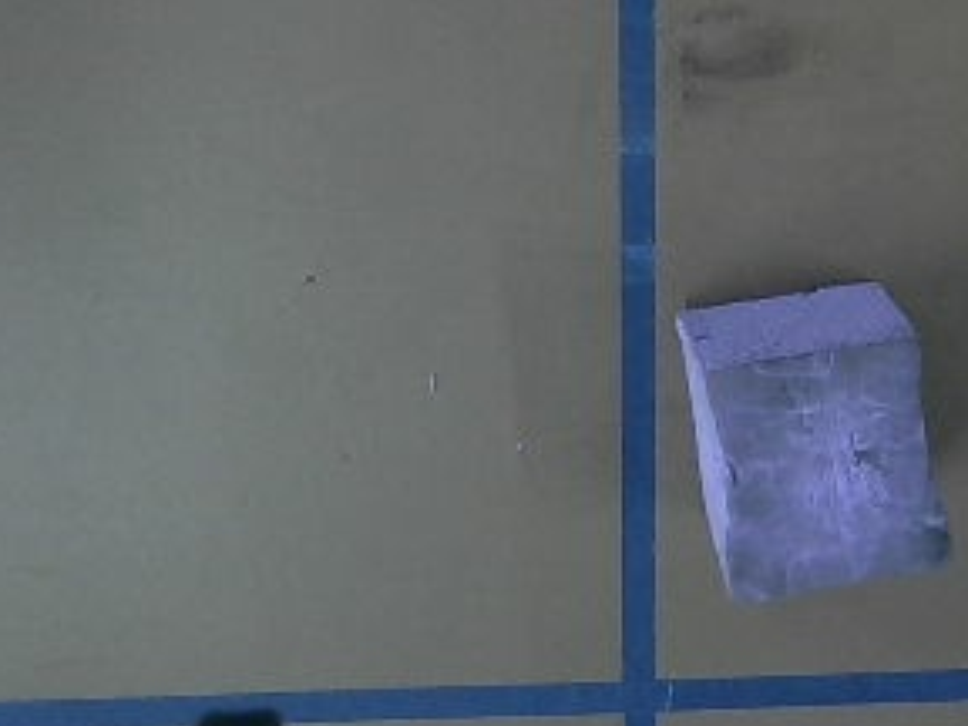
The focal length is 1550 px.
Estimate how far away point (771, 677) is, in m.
0.460
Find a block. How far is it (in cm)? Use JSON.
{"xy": [808, 384], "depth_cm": 38.5}
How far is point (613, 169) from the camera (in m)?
0.433
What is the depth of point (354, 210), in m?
0.431
